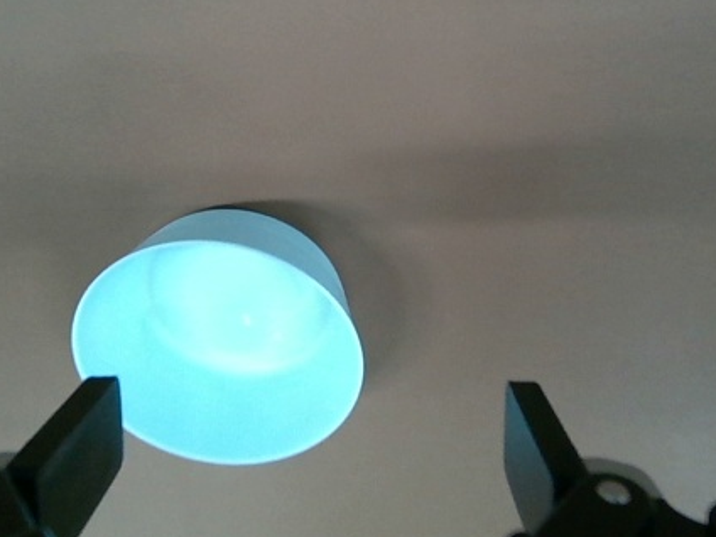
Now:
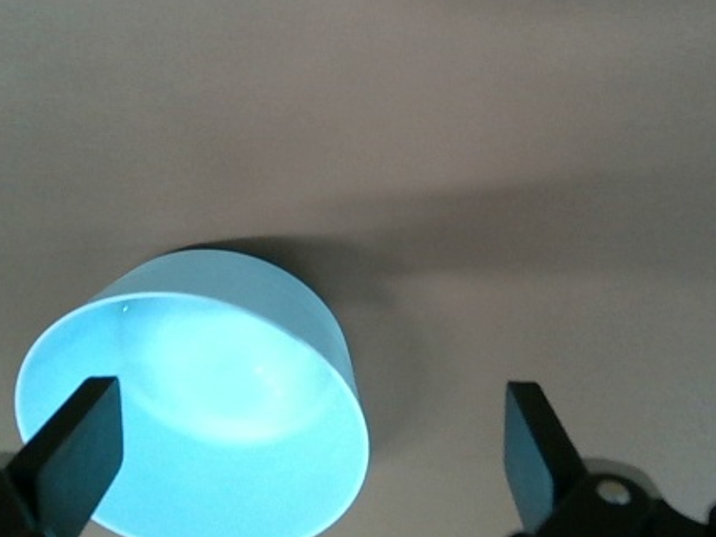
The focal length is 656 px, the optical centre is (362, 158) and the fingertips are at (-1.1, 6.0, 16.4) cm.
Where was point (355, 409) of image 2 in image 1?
[352, 344]
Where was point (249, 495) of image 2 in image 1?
[256, 417]
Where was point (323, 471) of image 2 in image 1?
[320, 398]
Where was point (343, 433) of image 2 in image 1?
[338, 366]
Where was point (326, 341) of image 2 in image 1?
[332, 283]
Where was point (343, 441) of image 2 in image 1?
[338, 373]
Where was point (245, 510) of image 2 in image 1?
[254, 428]
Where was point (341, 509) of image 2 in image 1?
[335, 426]
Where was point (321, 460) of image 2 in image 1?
[319, 388]
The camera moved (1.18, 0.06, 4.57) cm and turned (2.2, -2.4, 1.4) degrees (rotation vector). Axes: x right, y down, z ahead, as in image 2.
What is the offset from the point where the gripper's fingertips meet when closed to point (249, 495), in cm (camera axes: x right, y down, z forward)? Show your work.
Match in image 1: (256, 417)
Lens distortion: small
Corrected for the turn = (256, 417) rotated by (-2.2, 2.4, -1.4) degrees = (289, 447)
Disparity in y = 447 - 495 = -48 px
Pixels from centre = 447 - 158 = 289 px
Depth = (focal length * move down - pixels from centre * move ahead) / disparity = (656 * 0.06 - 289 * 4.57) / (-48) = (39.36 - 1320.73) / (-48) = -1281.37 / (-48) = 26.7 cm
Right of the camera ≈ -4.7 cm
Down from the camera ≈ 13.9 cm
Offset = (right, down, depth) - fingertips = (-4.7, 13.9, 26.7) - (-1.1, 6.0, 16.4) = (-3.6, 7.9, 10.3) cm
Between the fingers? no
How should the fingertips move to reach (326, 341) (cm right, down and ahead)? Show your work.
Match in image 1: (332, 283)
Lens distortion: small
Corrected for the turn = (332, 283) rotated by (-2.2, 2.4, -1.4) degrees = (363, 310)
Disparity in x = 363 - 326 = 37 px
Pixels from centre = 363 - 362 = 1 px
Depth = (focal length * move right - pixels from centre * move ahead) / disparity = (656 * 1.18 - 1 * 4.57) / 37 = (774.08 - 4.57) / 37 = 769.51 / 37 = 20.8 cm
Right of the camera = (x - centre x) * depth / focal length = (326 - 362) * 20.8 / 656 = -1.1 cm
Down from the camera = (y - centre y) * depth / focal length = (341 - 158) * 20.8 / 656 = 5.8 cm
Offset = (right, down, depth) - fingertips = (-1.1, 5.8, 20.8) - (-1.1, 6.0, 16.4) = (0.0, -0.2, 4.4) cm
Between the fingers? no
